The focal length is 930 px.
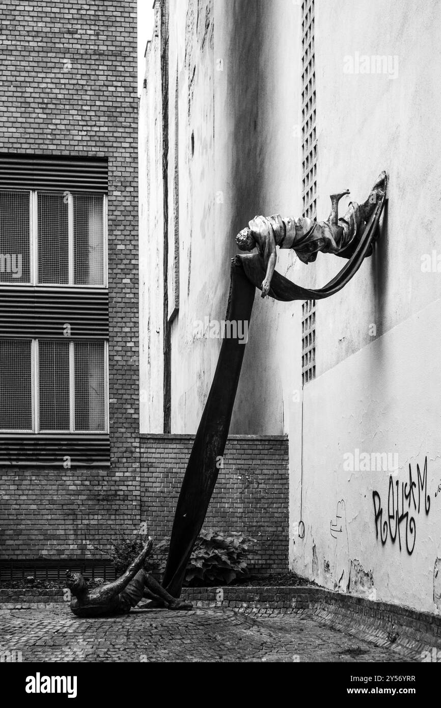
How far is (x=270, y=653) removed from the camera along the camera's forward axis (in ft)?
33.8

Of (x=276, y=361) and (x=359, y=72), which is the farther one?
(x=276, y=361)

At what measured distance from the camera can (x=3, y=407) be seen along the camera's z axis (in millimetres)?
18250

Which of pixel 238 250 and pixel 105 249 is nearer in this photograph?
pixel 105 249

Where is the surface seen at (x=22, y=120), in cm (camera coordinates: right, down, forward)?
(-391, -461, 1844)

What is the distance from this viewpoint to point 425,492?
35.2 ft

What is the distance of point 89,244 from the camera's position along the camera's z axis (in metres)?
18.9

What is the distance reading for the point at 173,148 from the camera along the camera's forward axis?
36.2 m

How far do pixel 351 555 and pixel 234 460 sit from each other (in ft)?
15.3

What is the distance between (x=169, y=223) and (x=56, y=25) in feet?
59.7

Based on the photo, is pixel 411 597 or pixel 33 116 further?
pixel 33 116

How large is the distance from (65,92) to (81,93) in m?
0.32

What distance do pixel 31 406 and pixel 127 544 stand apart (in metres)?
3.72

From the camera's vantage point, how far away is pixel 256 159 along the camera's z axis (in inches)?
899

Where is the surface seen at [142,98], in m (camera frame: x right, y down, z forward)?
(-3.80, -12.52, 45.69)

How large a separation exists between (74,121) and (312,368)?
690 cm

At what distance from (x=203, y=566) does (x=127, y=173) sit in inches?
312

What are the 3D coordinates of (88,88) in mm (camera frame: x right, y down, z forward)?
(-2632, -5309, 18672)

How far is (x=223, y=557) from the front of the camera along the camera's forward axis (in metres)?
16.1

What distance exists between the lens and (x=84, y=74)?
1869 centimetres
